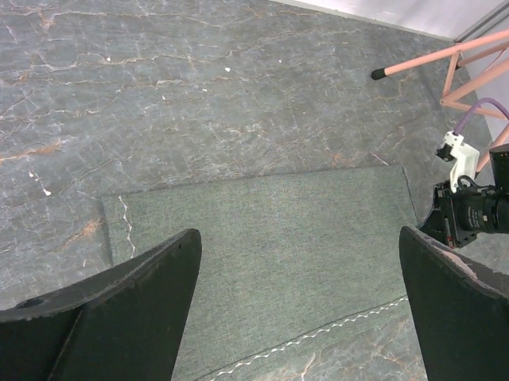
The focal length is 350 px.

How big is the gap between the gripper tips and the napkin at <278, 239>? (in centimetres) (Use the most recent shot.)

33.1 cm

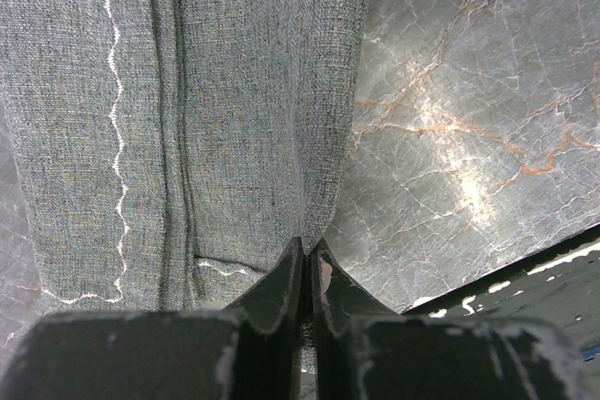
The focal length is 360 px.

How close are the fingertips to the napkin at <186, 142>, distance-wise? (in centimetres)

7.4 cm

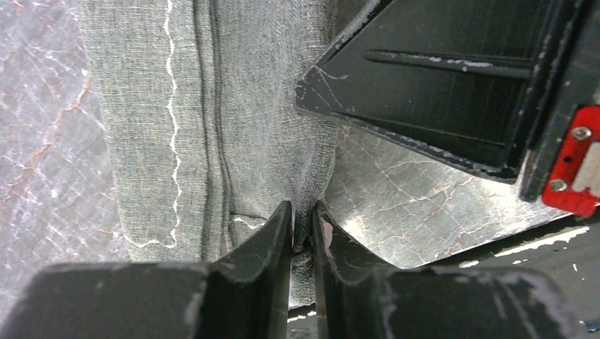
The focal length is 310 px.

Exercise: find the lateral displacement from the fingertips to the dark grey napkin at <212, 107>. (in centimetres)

5.1 cm left

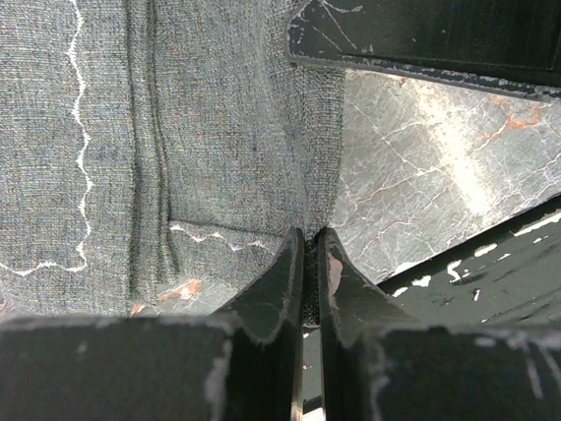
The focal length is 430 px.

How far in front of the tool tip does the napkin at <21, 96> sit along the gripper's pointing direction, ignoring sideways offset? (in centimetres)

6.1 cm

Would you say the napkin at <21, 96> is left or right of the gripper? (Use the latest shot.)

Left

